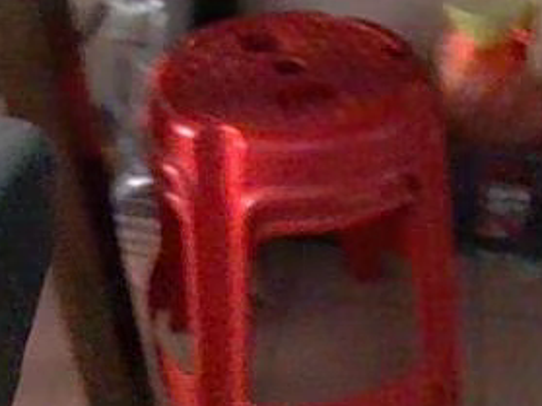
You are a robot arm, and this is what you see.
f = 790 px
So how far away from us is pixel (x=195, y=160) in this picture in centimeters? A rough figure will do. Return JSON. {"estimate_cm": 69}
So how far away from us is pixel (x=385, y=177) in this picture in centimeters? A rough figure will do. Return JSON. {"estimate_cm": 69}
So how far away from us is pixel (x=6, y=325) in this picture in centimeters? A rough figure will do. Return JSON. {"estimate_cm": 8}
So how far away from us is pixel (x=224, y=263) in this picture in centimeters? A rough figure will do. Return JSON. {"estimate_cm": 72}
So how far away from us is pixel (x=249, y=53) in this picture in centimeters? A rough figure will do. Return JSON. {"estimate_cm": 79}
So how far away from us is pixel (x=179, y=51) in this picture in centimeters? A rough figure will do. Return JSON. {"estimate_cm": 80}
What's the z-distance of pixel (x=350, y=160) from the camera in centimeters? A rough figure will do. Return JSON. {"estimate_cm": 67}
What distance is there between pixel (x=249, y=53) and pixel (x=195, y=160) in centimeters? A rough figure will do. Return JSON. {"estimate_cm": 16}
